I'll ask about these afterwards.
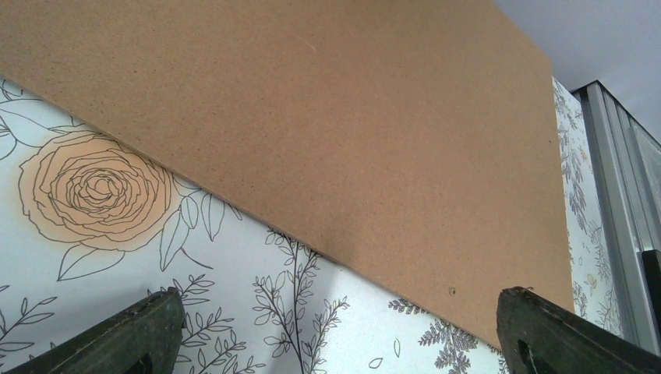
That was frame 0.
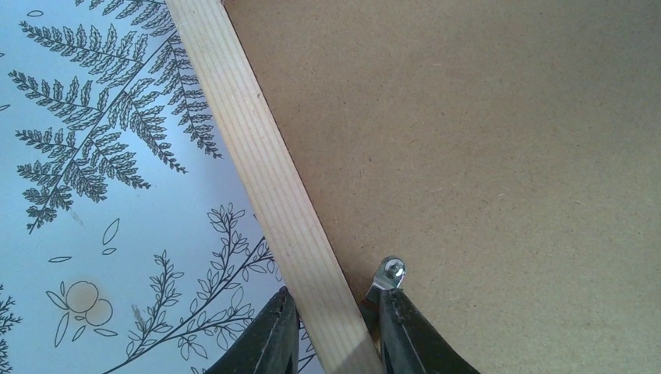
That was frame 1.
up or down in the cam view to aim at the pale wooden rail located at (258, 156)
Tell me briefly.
Up, in the camera frame.

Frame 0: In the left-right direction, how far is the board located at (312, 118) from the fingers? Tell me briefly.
1.1 cm left.

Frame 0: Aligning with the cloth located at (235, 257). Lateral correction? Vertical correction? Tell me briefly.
Roughly 3.5 cm left and 0.1 cm up.

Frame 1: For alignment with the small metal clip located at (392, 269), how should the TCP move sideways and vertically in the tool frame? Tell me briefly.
Slide 1.8 cm right and 0.0 cm up.

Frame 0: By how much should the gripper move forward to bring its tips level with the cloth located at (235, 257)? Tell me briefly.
That'd be 2.2 cm.

